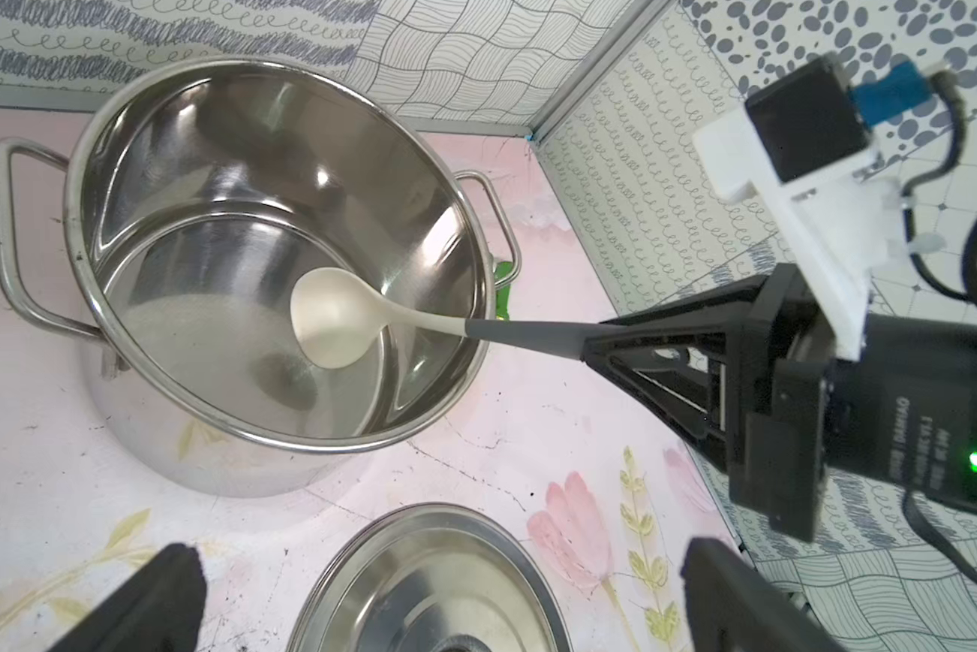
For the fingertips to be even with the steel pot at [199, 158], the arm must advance 0.33m.
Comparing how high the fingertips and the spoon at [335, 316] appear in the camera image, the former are lower.
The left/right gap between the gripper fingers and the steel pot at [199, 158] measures 0.19m to the left.
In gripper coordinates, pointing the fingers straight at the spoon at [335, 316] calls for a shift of 0.08m to the left and 0.11m down.
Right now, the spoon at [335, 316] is 0.32m from the gripper tips.
